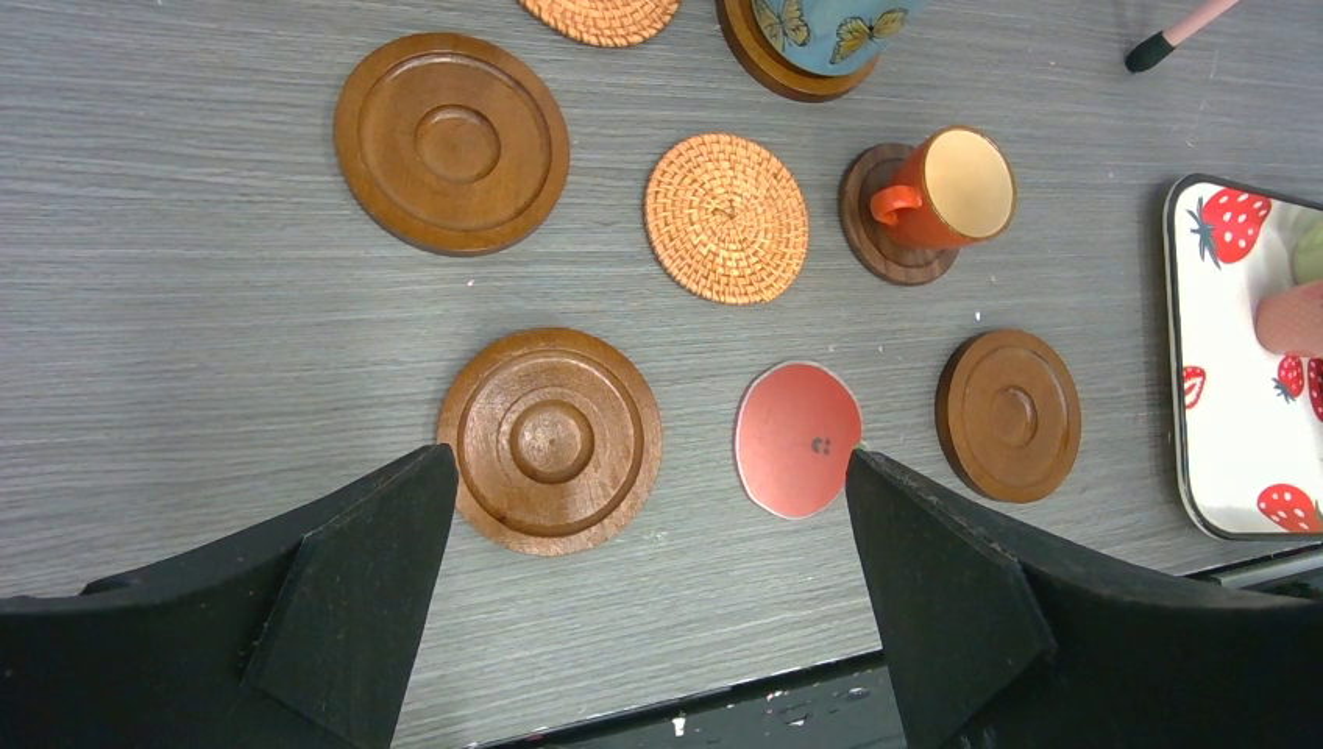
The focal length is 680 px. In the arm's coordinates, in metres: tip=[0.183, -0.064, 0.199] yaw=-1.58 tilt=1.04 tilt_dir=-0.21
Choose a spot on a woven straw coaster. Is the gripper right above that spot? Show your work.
Woven straw coaster: at (723, 203)
Where the gripper would land: (527, 462)
Gap right in the picture ≈ 0.102 m
Gap up in the picture ≈ 0.142 m
Picture right, in the arm's axes = (cos(yaw), sin(yaw)) = (cos(-1.58), sin(-1.58)) = (-0.009, -1.000)
Picture up, in the arm's axes = (-sin(yaw), cos(yaw)) = (1.000, -0.009)
Move = gap right * picture right + gap up * picture up = 0.102 * (-0.009, -1.000) + 0.142 * (1.000, -0.009) = (0.141, -0.103) m
Goal = tip + move = (0.183, -0.064) + (0.141, -0.103) = (0.324, -0.167) m
Distance to move = sqrt(0.141^2 + (-0.103)^2) = 0.175 m
Lined up (within 0.02 m)? 0.175 >= 0.02, so no
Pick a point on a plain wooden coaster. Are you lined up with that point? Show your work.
Plain wooden coaster: at (911, 266)
Where the gripper would land: (527, 462)
Gap right in the picture ≈ 0.227 m
Gap up in the picture ≈ 0.120 m
Picture right, in the arm's axes = (cos(yaw), sin(yaw)) = (cos(-1.58), sin(-1.58)) = (-0.009, -1.000)
Picture up, in the arm's axes = (-sin(yaw), cos(yaw)) = (1.000, -0.009)
Move = gap right * picture right + gap up * picture up = 0.227 * (-0.009, -1.000) + 0.120 * (1.000, -0.009) = (0.118, -0.228) m
Goal = tip + move = (0.183, -0.064) + (0.118, -0.228) = (0.301, -0.292) m
Distance to move = sqrt(0.118^2 + (-0.228)^2) = 0.257 m
Lined up (within 0.02 m)? 0.257 >= 0.02, so no
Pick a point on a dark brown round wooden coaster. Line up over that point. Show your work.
Dark brown round wooden coaster: at (453, 136)
Where the gripper would land: (527, 462)
Gap right in the picture ≈ -0.042 m
Gap up in the picture ≈ 0.157 m
Picture right, in the arm's axes = (cos(yaw), sin(yaw)) = (cos(-1.58), sin(-1.58)) = (-0.009, -1.000)
Picture up, in the arm's axes = (-sin(yaw), cos(yaw)) = (1.000, -0.009)
Move = gap right * picture right + gap up * picture up = -0.042 * (-0.009, -1.000) + 0.157 * (1.000, -0.009) = (0.157, 0.041) m
Goal = tip + move = (0.183, -0.064) + (0.157, 0.041) = (0.340, -0.023) m
Distance to move = sqrt(0.157^2 + 0.041^2) = 0.162 m
Lined up before the move (within 0.02 m)? 0.162 >= 0.02, so no
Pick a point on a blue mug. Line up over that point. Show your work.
Blue mug: at (829, 35)
Where the gripper would land: (527, 462)
Gap right in the picture ≈ 0.148 m
Gap up in the picture ≈ 0.229 m
Picture right, in the arm's axes = (cos(yaw), sin(yaw)) = (cos(-1.58), sin(-1.58)) = (-0.009, -1.000)
Picture up, in the arm's axes = (-sin(yaw), cos(yaw)) = (1.000, -0.009)
Move = gap right * picture right + gap up * picture up = 0.148 * (-0.009, -1.000) + 0.229 * (1.000, -0.009) = (0.228, -0.150) m
Goal = tip + move = (0.183, -0.064) + (0.228, -0.150) = (0.411, -0.214) m
Distance to move = sqrt(0.228^2 + (-0.150)^2) = 0.273 m
Lined up before the move (within 0.02 m)? 0.273 >= 0.02, so no
